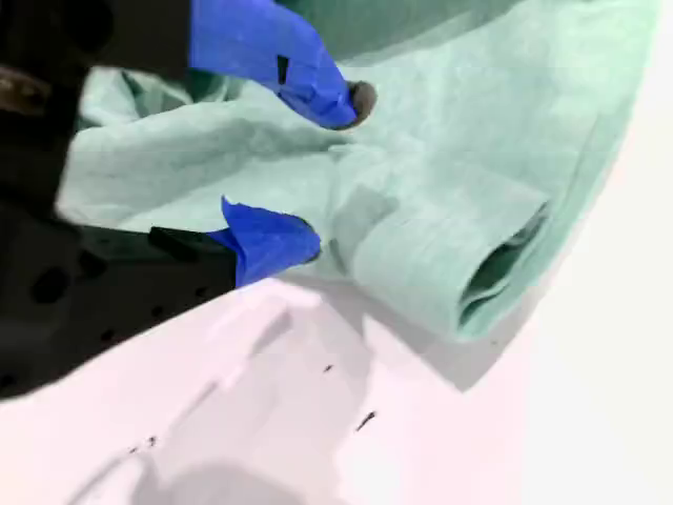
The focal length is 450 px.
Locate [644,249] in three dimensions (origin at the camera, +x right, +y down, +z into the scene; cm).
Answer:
(9.1, 0.2, 14.8)

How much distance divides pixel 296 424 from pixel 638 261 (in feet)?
0.418

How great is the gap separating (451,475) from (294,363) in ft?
0.213

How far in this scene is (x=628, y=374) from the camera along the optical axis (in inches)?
5.32

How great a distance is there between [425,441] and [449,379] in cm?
2.2

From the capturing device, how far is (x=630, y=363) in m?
0.136

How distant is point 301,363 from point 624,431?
102 millimetres

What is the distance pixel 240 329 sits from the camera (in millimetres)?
179

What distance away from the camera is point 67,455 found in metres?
0.178

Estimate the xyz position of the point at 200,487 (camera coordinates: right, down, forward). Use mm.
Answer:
(-54, 92, 158)

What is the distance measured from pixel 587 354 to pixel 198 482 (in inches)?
5.39

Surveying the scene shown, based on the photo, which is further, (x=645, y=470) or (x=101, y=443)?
(x=101, y=443)

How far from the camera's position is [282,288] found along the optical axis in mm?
181

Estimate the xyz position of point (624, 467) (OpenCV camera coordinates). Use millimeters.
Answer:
(72, 67, 127)

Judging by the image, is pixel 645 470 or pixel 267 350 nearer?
pixel 645 470

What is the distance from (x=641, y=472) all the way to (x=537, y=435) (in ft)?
0.086

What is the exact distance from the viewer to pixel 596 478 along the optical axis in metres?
0.127

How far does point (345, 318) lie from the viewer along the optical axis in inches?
6.63

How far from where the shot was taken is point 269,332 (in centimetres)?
17.5

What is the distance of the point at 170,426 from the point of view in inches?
6.69
